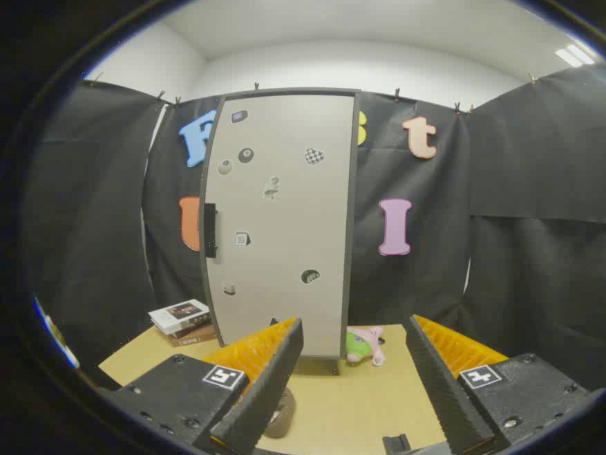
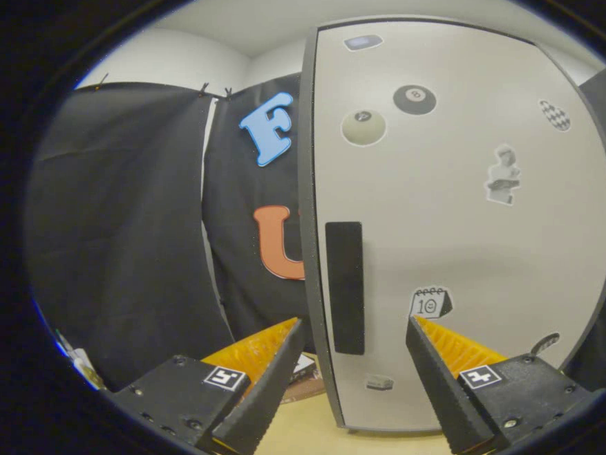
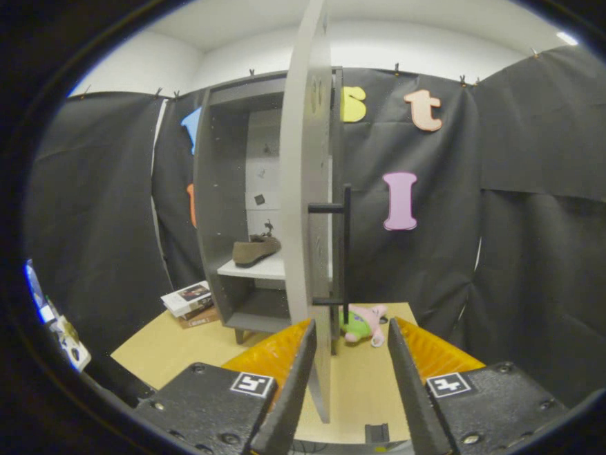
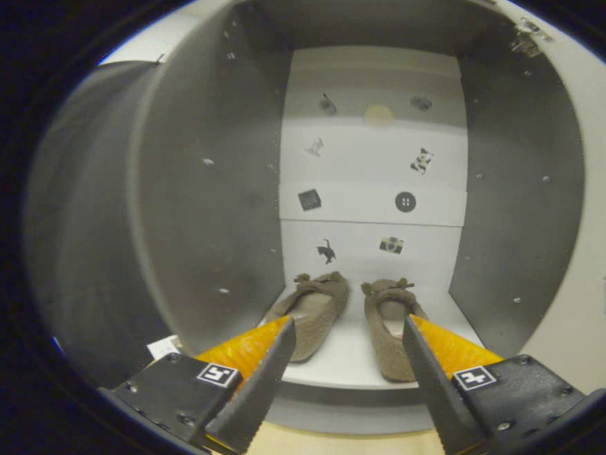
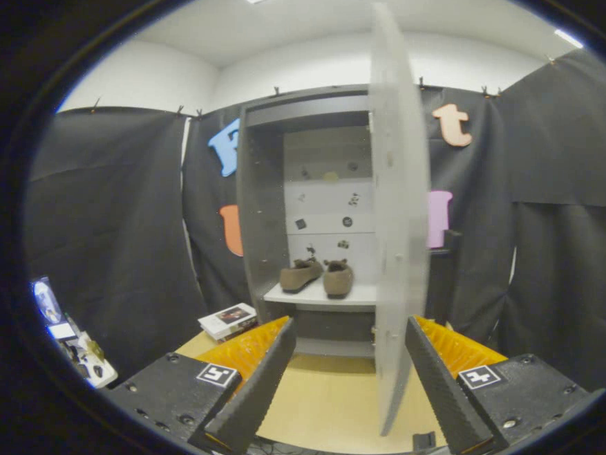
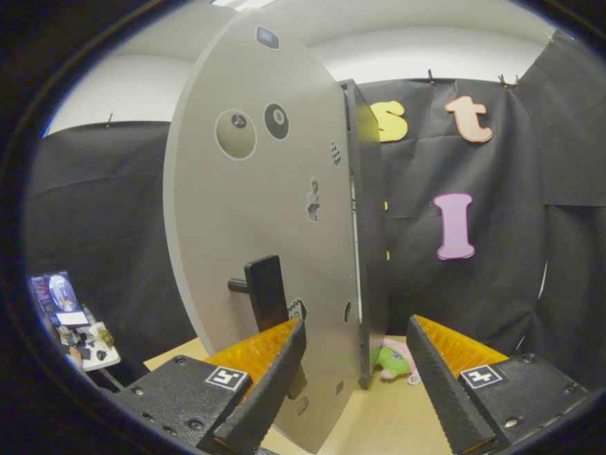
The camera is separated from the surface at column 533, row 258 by 547 mm.
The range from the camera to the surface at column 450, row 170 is 758 mm.
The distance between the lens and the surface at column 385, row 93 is 881 mm.
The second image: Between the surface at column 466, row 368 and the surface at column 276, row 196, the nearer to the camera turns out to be the surface at column 466, row 368.
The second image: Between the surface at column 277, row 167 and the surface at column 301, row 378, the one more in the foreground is the surface at column 301, row 378.
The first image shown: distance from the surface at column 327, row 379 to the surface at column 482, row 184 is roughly 1296 mm
